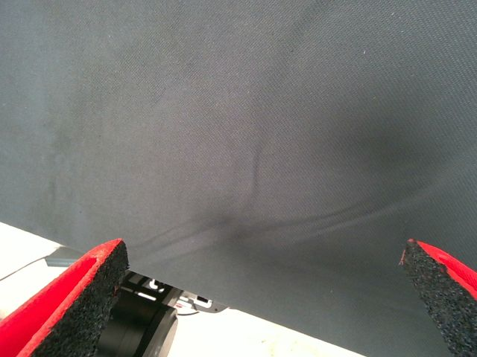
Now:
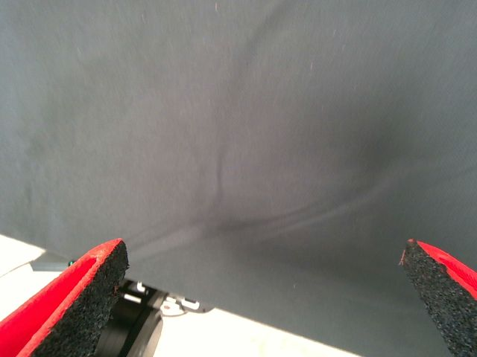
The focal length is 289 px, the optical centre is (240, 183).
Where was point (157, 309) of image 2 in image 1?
[173, 308]
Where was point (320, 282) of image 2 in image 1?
[360, 287]
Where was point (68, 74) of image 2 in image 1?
[98, 61]
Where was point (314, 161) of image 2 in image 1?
[362, 156]
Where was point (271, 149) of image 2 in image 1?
[314, 143]
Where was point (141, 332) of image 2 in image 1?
[157, 331]
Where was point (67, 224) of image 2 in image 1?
[91, 221]
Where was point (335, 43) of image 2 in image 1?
[393, 25]
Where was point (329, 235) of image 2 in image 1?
[373, 237]
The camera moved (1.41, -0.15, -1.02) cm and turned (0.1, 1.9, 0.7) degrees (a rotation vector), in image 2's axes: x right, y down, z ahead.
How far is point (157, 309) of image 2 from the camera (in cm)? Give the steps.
Match in image 1: (173, 308)
Lens distortion: small
Corrected for the turn = (173, 308) rotated by (-0.1, -1.9, -0.7) degrees = (164, 311)
Shift in x = 164 − 157 = 7 px, too small to triangulate
Depth ≈ 49.8 cm
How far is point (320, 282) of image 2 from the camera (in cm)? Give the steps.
Match in image 1: (360, 287)
Lens distortion: small
Corrected for the turn = (360, 287) rotated by (-0.1, -1.9, -0.7) degrees = (350, 285)
Shift in x = 350 − 320 = 30 px
Pixels from centre = 350 − 240 = 110 px
Depth = (focal length × move right − pixels from centre × move ahead) ÷ shift = (289 × 1.41 − 110 × (-1.02)) ÷ 30 = (407.49 − (-112.2)) ÷ 30 = 519.69 ÷ 30 = 17.3 cm
